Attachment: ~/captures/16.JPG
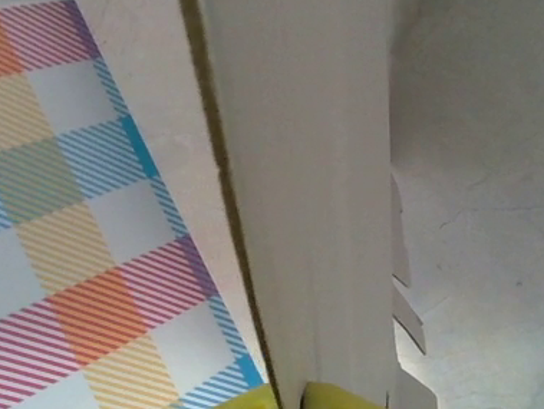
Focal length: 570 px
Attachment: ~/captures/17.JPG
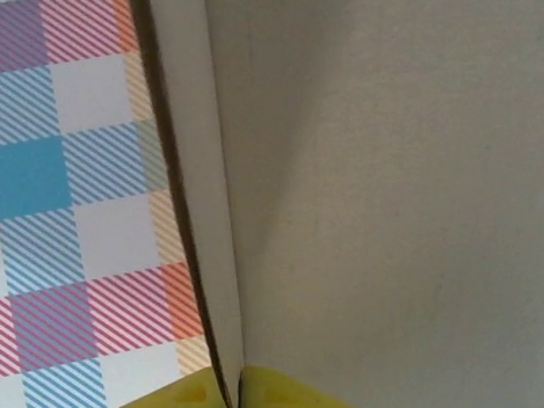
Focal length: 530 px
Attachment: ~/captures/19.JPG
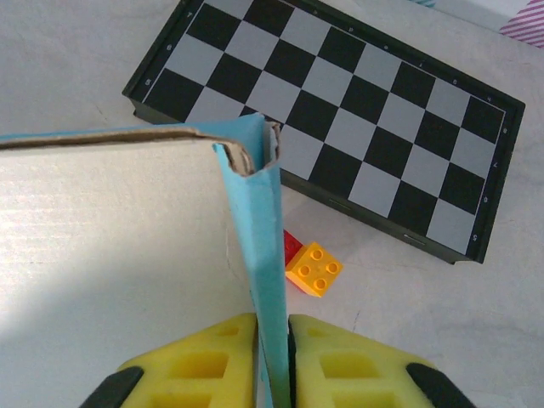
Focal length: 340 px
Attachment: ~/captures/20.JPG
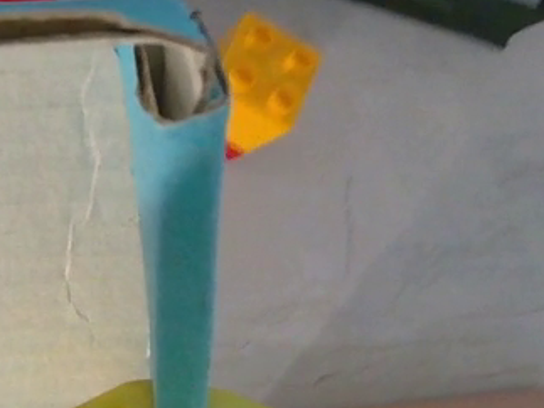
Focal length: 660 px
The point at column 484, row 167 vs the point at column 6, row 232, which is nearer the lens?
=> The point at column 6, row 232, by the look of it.
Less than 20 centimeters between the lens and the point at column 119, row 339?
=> yes
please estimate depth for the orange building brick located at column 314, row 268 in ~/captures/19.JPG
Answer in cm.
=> The orange building brick located at column 314, row 268 in ~/captures/19.JPG sits about 26.3 centimeters away.
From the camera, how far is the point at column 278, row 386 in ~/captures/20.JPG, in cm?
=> I'd estimate 27.7 centimeters.
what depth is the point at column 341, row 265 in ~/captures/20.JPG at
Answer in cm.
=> Maybe 29.6 centimeters.
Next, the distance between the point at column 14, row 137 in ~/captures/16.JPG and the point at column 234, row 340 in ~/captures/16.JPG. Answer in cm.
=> Best guess: 36.5 centimeters.
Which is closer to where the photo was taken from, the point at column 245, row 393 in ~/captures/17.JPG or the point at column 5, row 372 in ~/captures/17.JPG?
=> The point at column 245, row 393 in ~/captures/17.JPG is nearer.
